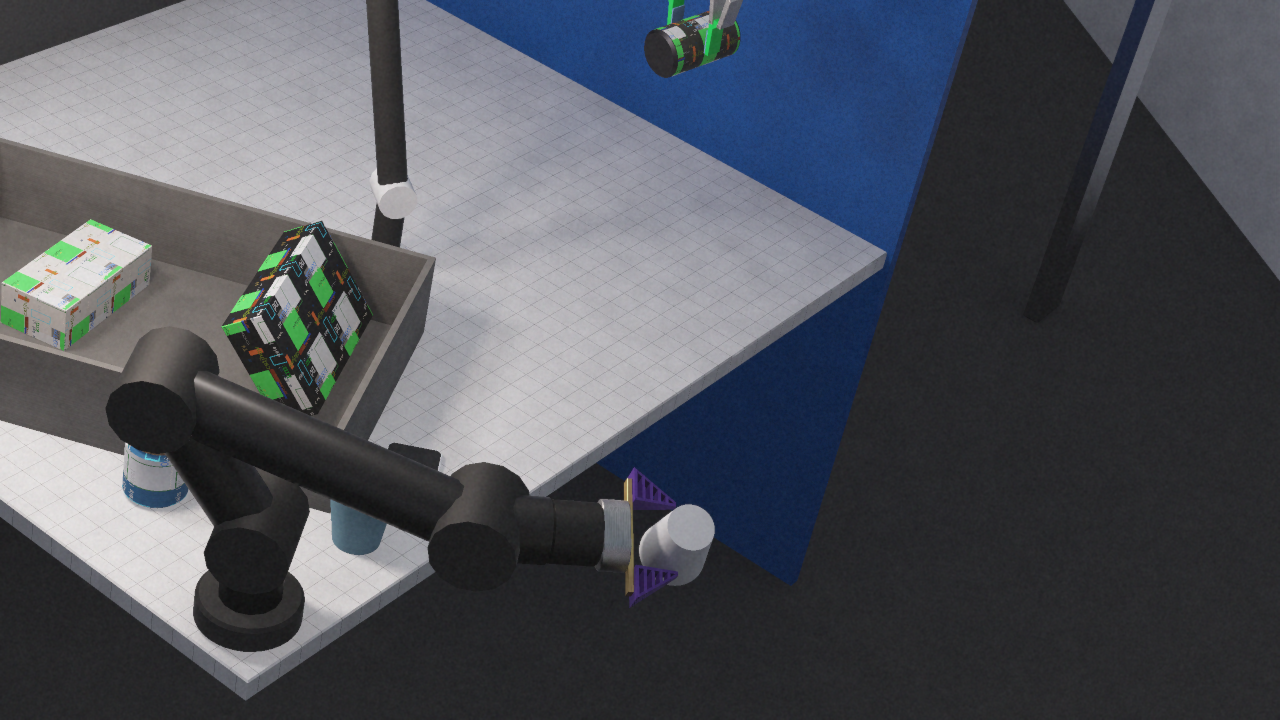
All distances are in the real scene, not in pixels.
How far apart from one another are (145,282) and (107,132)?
1.281 feet

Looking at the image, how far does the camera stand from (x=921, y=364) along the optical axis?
4284 mm

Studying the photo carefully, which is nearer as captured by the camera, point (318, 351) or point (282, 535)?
point (282, 535)

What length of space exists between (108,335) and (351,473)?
2.252ft

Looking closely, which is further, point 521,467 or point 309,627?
point 521,467

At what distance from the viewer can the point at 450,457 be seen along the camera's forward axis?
106.42 inches

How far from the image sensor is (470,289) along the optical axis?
300.4cm

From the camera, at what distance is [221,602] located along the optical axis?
2.373 metres

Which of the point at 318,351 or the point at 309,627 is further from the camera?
the point at 318,351

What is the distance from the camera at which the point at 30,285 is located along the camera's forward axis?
2.712 m

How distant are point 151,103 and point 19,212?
38.2 centimetres

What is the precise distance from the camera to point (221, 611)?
2.362 m

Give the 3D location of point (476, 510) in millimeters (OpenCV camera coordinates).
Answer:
(-163, 150, 2193)

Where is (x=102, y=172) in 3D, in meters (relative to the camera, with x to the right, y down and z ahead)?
(-0.699, -0.244, 2.853)

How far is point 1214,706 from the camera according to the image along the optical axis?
363.3cm

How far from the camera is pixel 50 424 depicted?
8.484 ft

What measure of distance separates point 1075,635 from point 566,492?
89.6 centimetres
